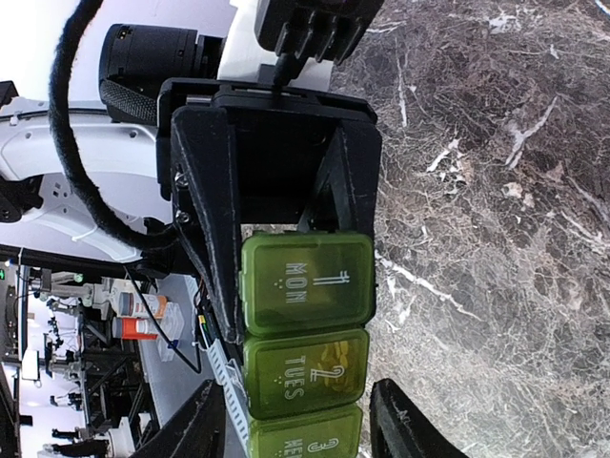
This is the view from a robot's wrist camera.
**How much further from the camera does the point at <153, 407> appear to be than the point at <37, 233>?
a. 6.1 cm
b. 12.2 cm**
b. 12.2 cm

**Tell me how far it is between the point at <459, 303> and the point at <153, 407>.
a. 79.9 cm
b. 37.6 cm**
a. 79.9 cm

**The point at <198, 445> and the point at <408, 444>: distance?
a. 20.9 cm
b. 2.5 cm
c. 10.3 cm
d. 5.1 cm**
d. 5.1 cm

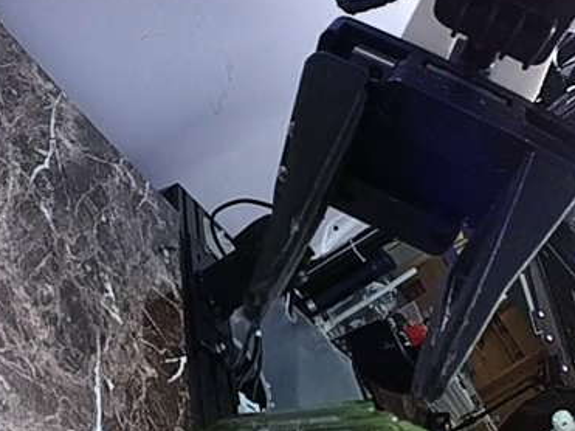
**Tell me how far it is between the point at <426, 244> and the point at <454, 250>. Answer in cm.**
1.1 cm

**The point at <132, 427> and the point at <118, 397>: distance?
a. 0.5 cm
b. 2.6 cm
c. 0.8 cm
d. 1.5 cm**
b. 2.6 cm

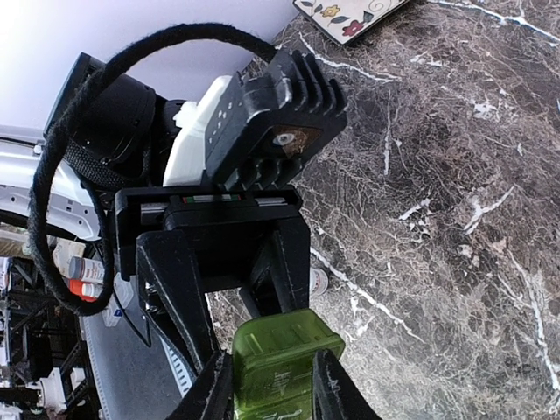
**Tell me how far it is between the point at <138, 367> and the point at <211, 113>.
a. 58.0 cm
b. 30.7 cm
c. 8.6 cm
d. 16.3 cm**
a. 58.0 cm

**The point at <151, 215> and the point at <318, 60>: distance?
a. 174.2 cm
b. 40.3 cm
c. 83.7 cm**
b. 40.3 cm

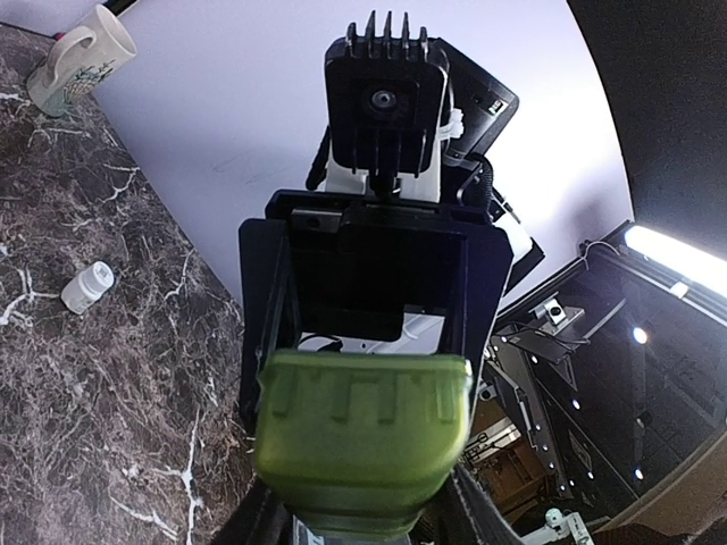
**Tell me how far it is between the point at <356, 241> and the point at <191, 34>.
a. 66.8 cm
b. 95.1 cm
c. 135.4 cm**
a. 66.8 cm

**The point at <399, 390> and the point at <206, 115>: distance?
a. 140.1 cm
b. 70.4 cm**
b. 70.4 cm

